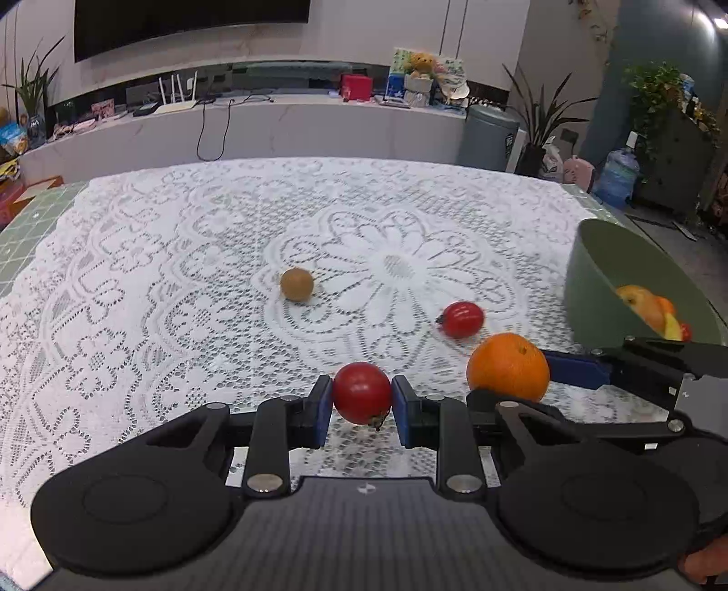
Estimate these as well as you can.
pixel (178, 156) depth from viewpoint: 130cm
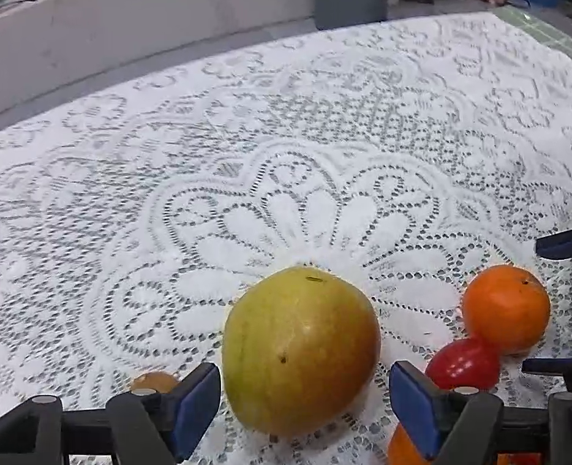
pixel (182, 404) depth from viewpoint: 11cm
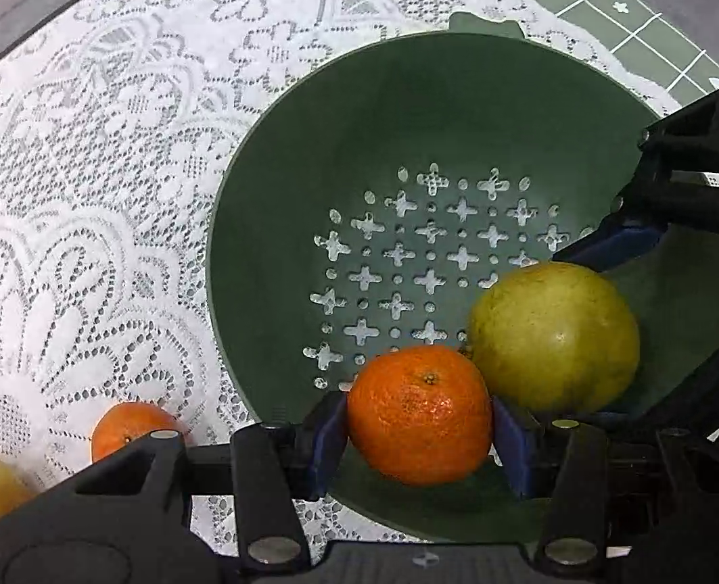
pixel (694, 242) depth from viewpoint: 17cm
